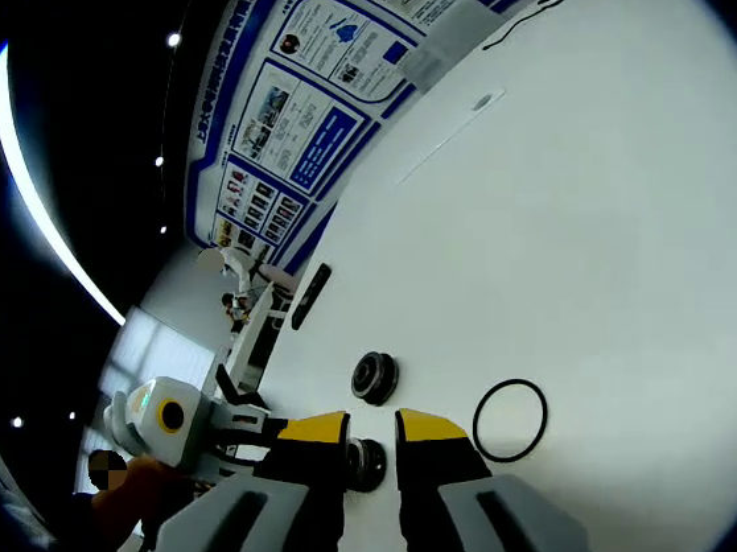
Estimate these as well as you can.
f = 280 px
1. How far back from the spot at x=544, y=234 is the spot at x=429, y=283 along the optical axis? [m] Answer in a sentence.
The spot at x=429, y=283 sits deeper in the scene than the spot at x=544, y=234, by 0.09 m.
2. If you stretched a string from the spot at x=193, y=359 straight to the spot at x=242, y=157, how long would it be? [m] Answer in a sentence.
From the spot at x=193, y=359 to the spot at x=242, y=157 it is 2.75 m.
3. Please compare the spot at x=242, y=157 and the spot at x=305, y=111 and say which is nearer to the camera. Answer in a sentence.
The nearer to the camera, of the spot at x=242, y=157 and the spot at x=305, y=111, is the spot at x=305, y=111.
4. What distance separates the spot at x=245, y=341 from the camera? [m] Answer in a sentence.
Looking through the camera, the spot at x=245, y=341 is about 1.86 m away.
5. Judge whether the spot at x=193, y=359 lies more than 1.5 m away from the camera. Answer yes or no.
Yes.
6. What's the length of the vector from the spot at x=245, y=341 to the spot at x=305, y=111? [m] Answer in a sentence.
The distance separating the spot at x=245, y=341 and the spot at x=305, y=111 is roughly 1.88 m.
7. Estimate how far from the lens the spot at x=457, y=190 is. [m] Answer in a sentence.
The estimated depth of the spot at x=457, y=190 from the camera is 0.29 m.
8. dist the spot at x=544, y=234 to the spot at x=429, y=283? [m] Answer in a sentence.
The spot at x=544, y=234 and the spot at x=429, y=283 are 0.11 m apart.
